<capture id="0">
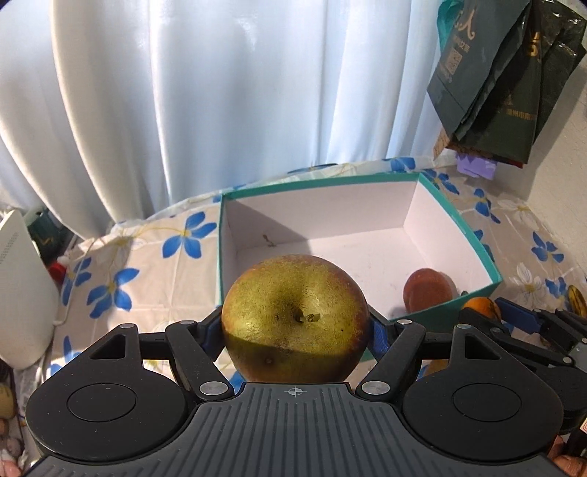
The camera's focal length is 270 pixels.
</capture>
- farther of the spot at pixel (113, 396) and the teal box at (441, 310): the teal box at (441, 310)
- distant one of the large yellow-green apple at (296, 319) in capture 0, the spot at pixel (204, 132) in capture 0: the spot at pixel (204, 132) in capture 0
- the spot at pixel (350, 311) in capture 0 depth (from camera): 10.5 cm
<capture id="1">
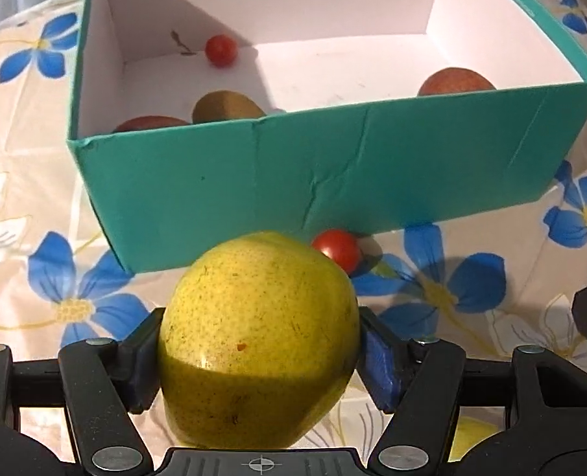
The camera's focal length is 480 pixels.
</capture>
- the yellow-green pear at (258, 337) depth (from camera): 10.8 cm
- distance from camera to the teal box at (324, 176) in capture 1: 22.9 cm
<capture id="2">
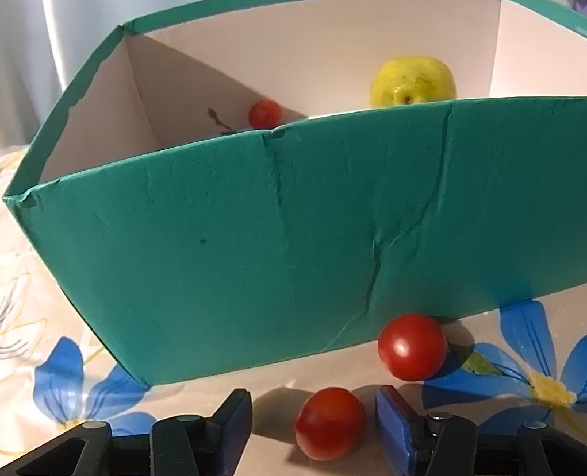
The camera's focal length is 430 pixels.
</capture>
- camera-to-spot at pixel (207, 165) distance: 10.6 cm
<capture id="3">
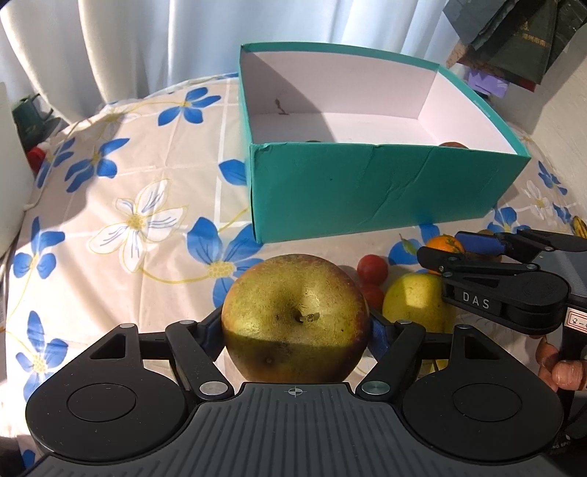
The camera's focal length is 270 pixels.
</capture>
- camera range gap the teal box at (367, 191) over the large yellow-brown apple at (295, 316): 9.6 cm
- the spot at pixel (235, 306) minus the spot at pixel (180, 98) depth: -26.0 cm
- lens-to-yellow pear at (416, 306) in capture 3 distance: 16.4 cm
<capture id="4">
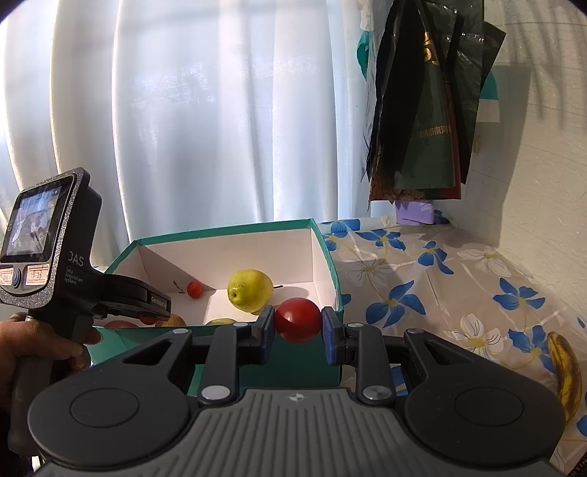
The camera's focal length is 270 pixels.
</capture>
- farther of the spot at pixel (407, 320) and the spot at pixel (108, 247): the spot at pixel (108, 247)
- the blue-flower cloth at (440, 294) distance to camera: 37.3 cm
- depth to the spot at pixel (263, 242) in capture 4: 40.1 cm
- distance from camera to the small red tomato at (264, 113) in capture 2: 30.0 cm
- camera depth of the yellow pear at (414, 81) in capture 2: 24.0 cm
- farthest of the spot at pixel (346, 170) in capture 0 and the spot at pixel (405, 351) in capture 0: the spot at pixel (346, 170) in capture 0
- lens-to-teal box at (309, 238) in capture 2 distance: 13.0 cm
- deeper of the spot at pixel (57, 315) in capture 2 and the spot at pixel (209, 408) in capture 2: the spot at pixel (57, 315) in capture 2
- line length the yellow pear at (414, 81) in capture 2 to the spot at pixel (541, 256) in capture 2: 13.3 cm
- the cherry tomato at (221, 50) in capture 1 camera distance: 35.7 cm
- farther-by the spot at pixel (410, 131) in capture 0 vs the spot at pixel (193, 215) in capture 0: 11.5 cm
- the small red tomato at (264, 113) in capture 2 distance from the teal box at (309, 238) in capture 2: 19.5 cm
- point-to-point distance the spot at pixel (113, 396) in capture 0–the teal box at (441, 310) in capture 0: 25.2 cm
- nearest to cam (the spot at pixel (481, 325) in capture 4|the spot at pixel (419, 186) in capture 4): the spot at pixel (481, 325) in capture 4
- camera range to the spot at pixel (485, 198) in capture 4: 46.6 cm
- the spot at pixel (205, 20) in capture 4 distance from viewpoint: 38.6 cm
